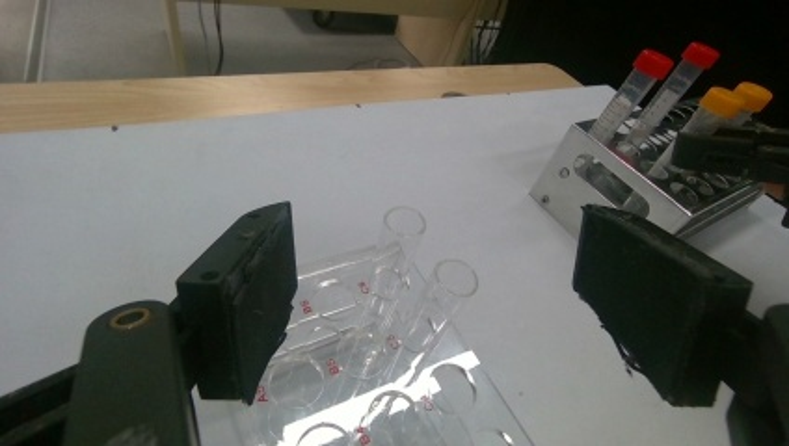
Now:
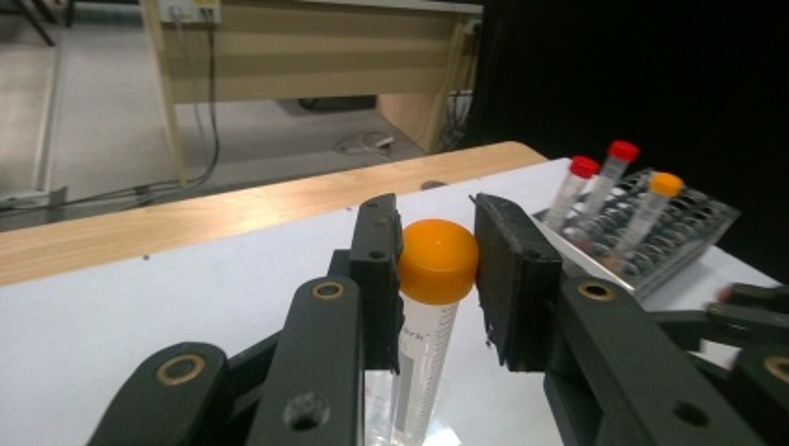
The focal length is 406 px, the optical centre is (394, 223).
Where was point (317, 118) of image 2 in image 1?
[331, 38]
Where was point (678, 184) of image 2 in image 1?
[767, 97]
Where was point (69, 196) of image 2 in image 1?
hidden
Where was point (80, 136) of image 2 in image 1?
[76, 31]
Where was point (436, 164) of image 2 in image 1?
[460, 76]
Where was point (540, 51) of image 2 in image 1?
out of view
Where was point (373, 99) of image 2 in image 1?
[393, 22]
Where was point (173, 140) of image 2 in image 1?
[175, 45]
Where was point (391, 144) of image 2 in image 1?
hidden
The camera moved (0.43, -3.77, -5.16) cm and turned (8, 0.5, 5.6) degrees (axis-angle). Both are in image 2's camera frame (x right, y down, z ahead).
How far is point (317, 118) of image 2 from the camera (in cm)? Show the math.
Same point in image 1: (331, 38)
Lens distortion: small
With the camera's turn undone = (331, 38) rotated by (-8, -0.5, -5.6) degrees = (316, 109)
Shift in y = 109 - 118 = -9 px, too small to triangulate
Estimated depth ≈ 228.0 cm
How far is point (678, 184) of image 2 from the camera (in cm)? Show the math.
Same point in image 1: (767, 97)
Lens distortion: small
With the camera's turn undone = (767, 97) rotated by (-8, -0.5, -5.6) degrees = (736, 124)
Shift in y = 124 - 184 = -60 px
Pixels from centre = 124 - 223 = -99 px
Depth = (focal length * move down - pixels from centre * move ahead) / shift = (406 * (-3.77) - (-99) * (-5.16)) / (-60) = (-1530.62 - 510.84) / (-60) = -2041.46 / (-60) = 34.0 cm
